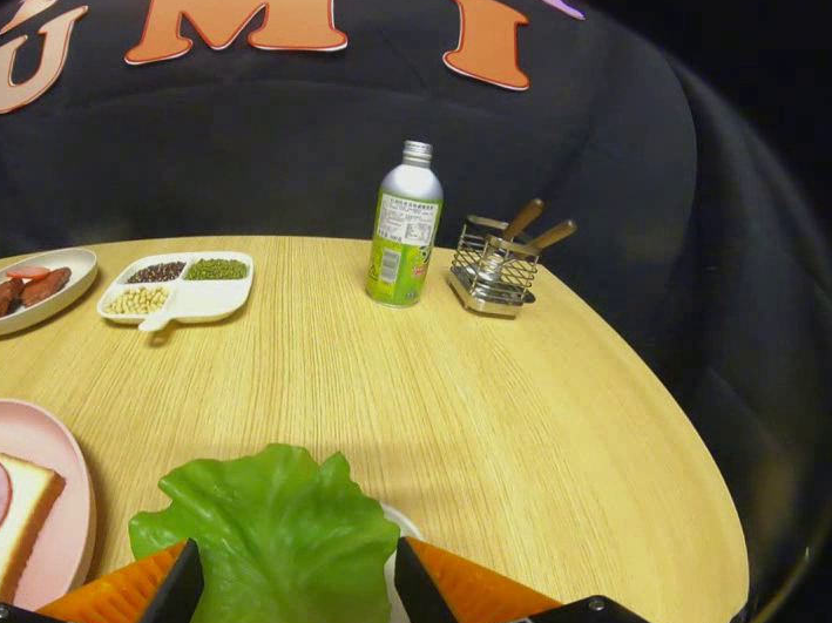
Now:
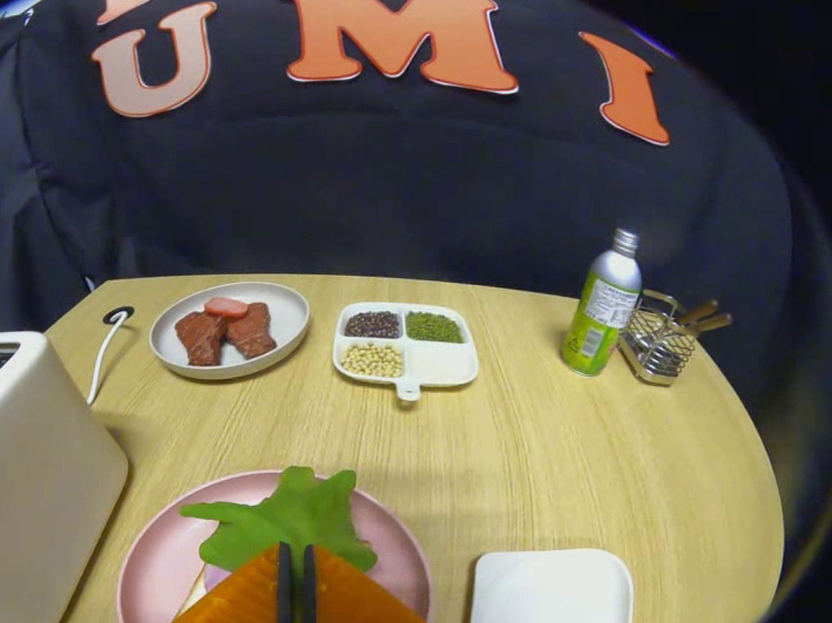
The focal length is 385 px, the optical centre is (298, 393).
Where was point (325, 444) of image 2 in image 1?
[65, 382]
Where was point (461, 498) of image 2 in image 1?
[185, 427]
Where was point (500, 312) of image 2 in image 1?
[309, 256]
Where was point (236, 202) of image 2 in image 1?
[72, 180]
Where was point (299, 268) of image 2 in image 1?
[129, 237]
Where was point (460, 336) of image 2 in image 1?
[242, 274]
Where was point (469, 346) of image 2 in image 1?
[245, 282]
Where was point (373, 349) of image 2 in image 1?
[143, 292]
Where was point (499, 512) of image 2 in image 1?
[228, 440]
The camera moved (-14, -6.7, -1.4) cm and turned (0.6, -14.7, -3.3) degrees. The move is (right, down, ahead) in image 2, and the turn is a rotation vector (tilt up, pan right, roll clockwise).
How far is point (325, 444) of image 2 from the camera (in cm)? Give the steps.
In image 1: (65, 382)
Lens distortion: too large to triangulate
Depth by eye ~ 33.4 cm
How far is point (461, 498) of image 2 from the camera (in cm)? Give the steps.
In image 1: (185, 427)
Lens distortion: too large to triangulate
Depth by eye ~ 27.5 cm
